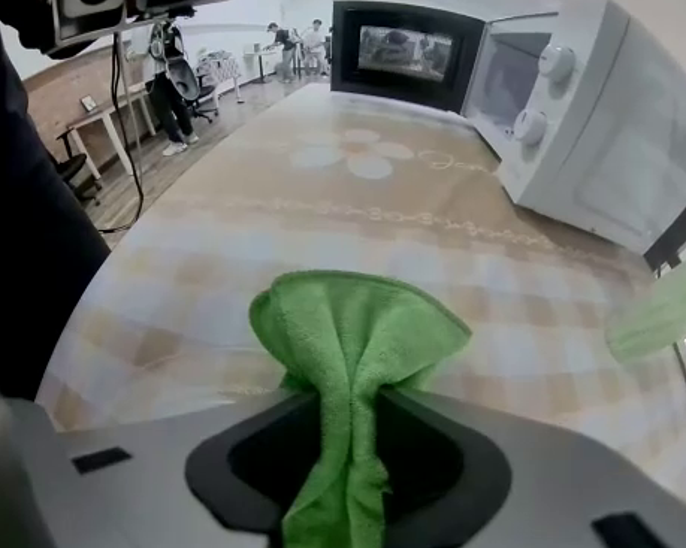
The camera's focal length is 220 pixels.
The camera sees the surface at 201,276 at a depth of 16 cm.
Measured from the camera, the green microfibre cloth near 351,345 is 11 cm away.
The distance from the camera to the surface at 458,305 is 16 cm.
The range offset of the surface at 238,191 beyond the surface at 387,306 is 12 cm.
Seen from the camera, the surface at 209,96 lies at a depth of 306 cm.
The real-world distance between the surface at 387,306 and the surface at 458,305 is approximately 8 cm.
